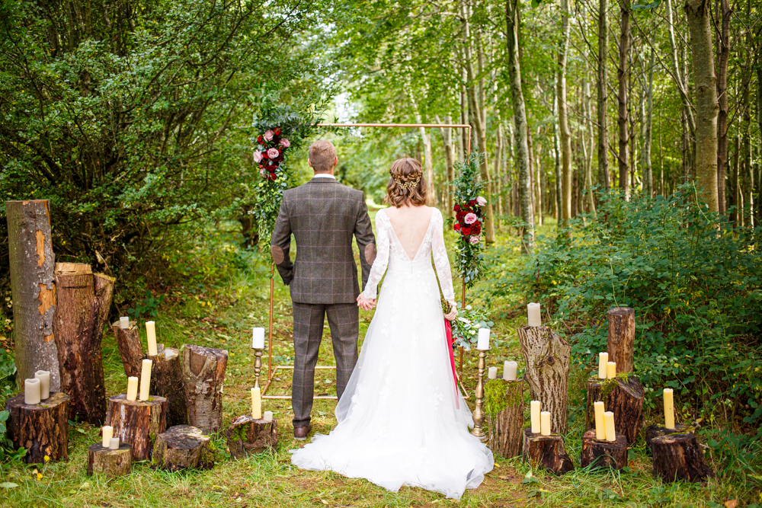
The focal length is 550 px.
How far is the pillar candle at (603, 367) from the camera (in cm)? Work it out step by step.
Endpoints: (603, 351), (602, 379)
Physical size ≈ 20.3 cm
Size in the image = √((603 - 602)² + (379 - 351)²) = 28 px
Depth = focal length × physical size / size in the image = 550 × 20.3 / 28 = 398.8 cm
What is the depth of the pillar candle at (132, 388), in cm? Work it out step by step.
Endpoints: (133, 376), (131, 400)
Physical size ≈ 17.3 cm
Size in the image = √((133 - 131)² + (400 - 376)²) = 24 px
Depth = focal length × physical size / size in the image = 550 × 17.3 / 24 = 396.5 cm
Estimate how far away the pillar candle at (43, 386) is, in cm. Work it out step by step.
Endpoints: (42, 370), (42, 400)
Physical size ≈ 21.2 cm
Size in the image = 400 - 370 = 30 px
Depth = focal length × physical size / size in the image = 550 × 21.2 / 30 = 388.7 cm
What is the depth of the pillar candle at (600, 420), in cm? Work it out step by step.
Endpoints: (598, 401), (601, 440)
Physical size ≈ 26.6 cm
Size in the image = √((601 - 598)² + (440 - 401)²) = 39 px
Depth = focal length × physical size / size in the image = 550 × 26.6 / 39 = 375.1 cm
